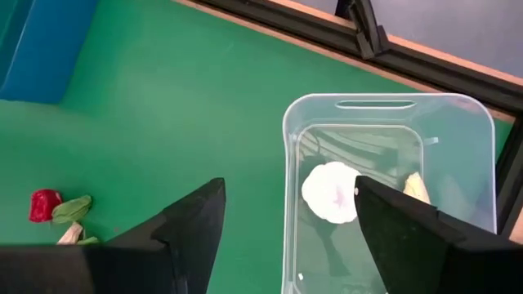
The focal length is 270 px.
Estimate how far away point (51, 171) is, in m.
0.308
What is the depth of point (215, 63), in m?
0.288
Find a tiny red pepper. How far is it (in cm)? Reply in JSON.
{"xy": [46, 198], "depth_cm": 28.4}
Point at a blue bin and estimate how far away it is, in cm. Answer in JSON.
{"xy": [44, 24], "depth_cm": 26.2}
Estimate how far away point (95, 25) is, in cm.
31.5
